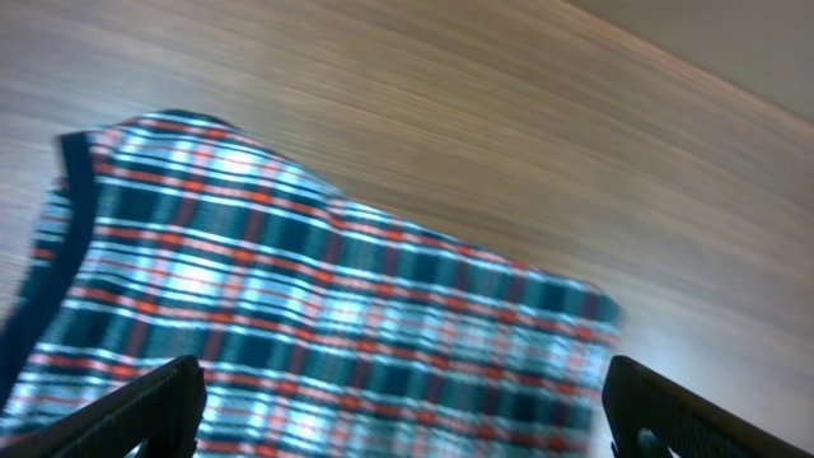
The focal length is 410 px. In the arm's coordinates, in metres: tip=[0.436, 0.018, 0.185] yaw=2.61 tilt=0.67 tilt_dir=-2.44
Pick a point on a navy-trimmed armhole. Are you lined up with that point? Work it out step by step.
Navy-trimmed armhole: at (29, 319)
Where the gripper would land if it went straight down: (338, 329)
Offset right in the image ≈ -0.164 m
Offset up in the image ≈ 0.005 m
Image right, in the arm's axes = (cos(yaw), sin(yaw)) = (cos(2.61), sin(2.61)) = (-0.862, 0.507)
Image up, in the arm's axes = (-sin(yaw), cos(yaw)) = (-0.507, -0.862)
Move = offset right · image right + offset up · image up = -0.164 · (-0.862, 0.507) + 0.005 · (-0.507, -0.862) = (0.139, -0.087) m
Goal = tip + move = (0.436, 0.018) + (0.139, -0.087) = (0.575, -0.069) m
Distance to move = √(0.139² + (-0.087)²) = 0.164 m
Lined up (within 0.02 m)? 0.164 ≥ 0.02, so no
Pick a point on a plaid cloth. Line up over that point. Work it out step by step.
Plaid cloth: at (388, 344)
Where the gripper would land if it went straight down: (338, 329)
Offset right in the image ≈ 0.031 m
Offset up in the image ≈ -0.010 m
Image right, in the arm's axes = (cos(yaw), sin(yaw)) = (cos(2.61), sin(2.61)) = (-0.862, 0.507)
Image up, in the arm's axes = (-sin(yaw), cos(yaw)) = (-0.507, -0.862)
Move = offset right · image right + offset up · image up = 0.031 · (-0.862, 0.507) + (-0.010) · (-0.507, -0.862) = (-0.022, 0.024) m
Goal = tip + move = (0.436, 0.018) + (-0.022, 0.024) = (0.414, 0.042) m
Distance to move = √((-0.022)² + 0.024²) = 0.033 m
Lined up already (within 0.02 m)? 0.033 ≥ 0.02, so no
